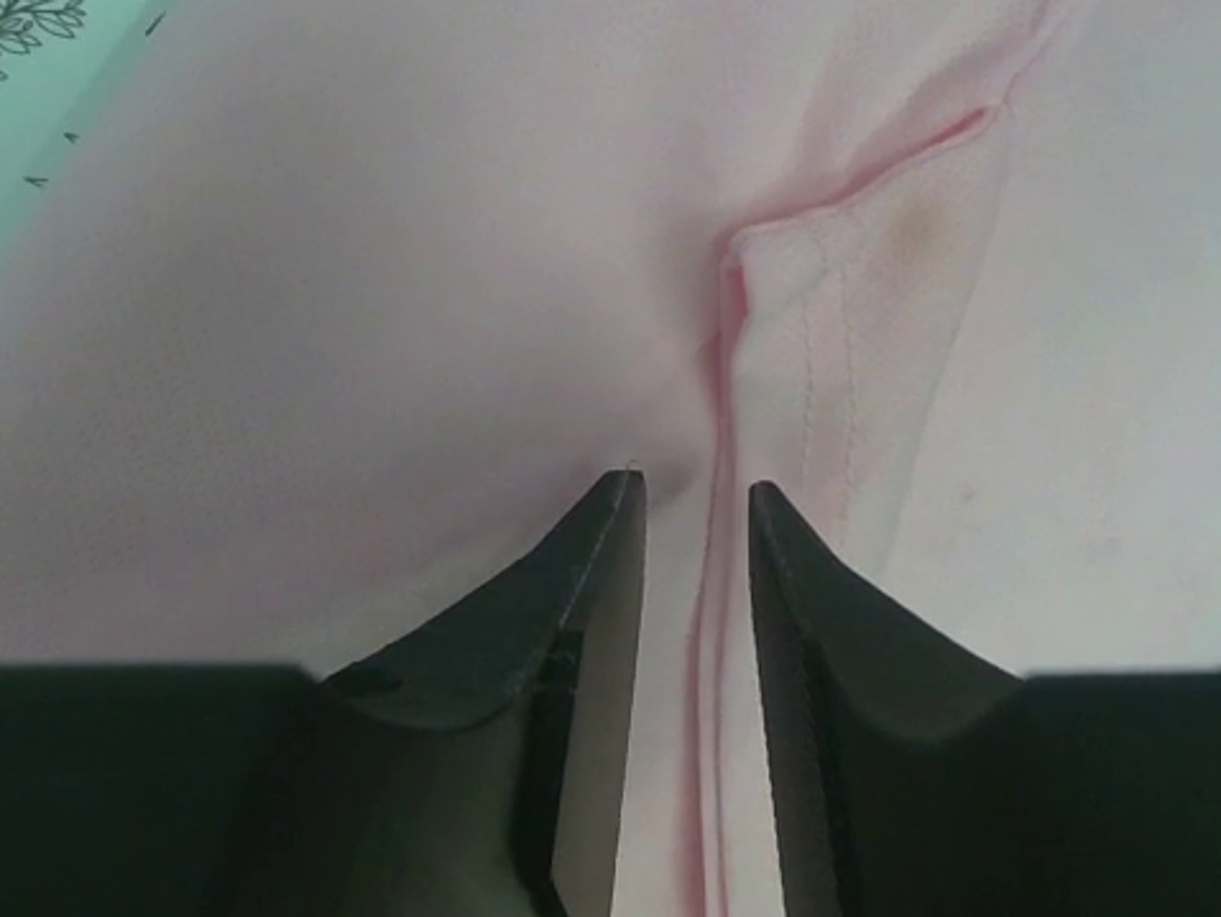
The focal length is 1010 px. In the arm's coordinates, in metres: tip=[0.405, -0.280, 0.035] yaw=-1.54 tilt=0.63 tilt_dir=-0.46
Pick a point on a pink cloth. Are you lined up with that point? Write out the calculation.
Pink cloth: at (987, 151)
Where the gripper would land, going straight down: (659, 460)
Gap right in the image ~ 0.055 m
Gap up in the image ~ 0.047 m
Image right, in the arm's axes = (cos(yaw), sin(yaw)) = (cos(-1.54), sin(-1.54)) = (0.031, -1.000)
Image up, in the arm's axes = (-sin(yaw), cos(yaw)) = (1.000, 0.031)
Move = gap right * image right + gap up * image up = 0.055 * (0.031, -1.000) + 0.047 * (1.000, 0.031) = (0.049, -0.054) m
Target = tip + move = (0.405, -0.280) + (0.049, -0.054) = (0.454, -0.334) m
Length of the move = sqrt(0.049**2 + (-0.054)**2) = 0.073 m
Lined up (within 0.02 m)? 0.073 >= 0.02, so no
